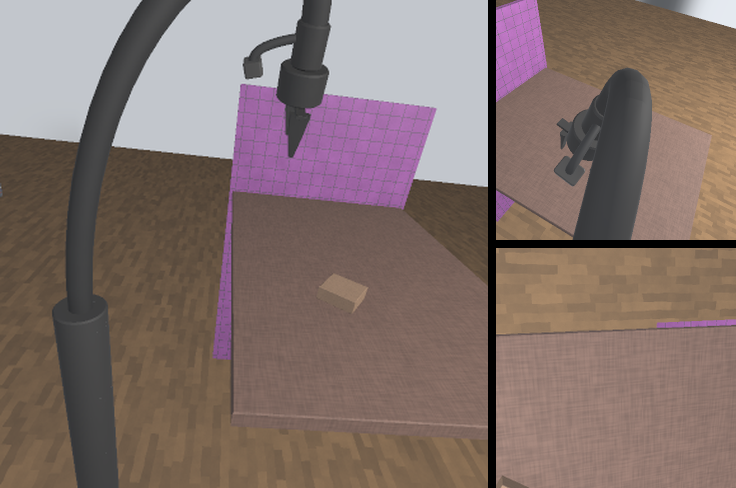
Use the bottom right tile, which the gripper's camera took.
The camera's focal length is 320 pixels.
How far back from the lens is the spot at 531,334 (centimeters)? 40.3 cm
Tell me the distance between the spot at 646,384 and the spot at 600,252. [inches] 36.4 in
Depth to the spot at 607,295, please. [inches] 51.1 in
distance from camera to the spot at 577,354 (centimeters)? 42.6 cm
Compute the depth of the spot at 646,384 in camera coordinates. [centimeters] 46.6 cm
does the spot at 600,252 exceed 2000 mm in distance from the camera no
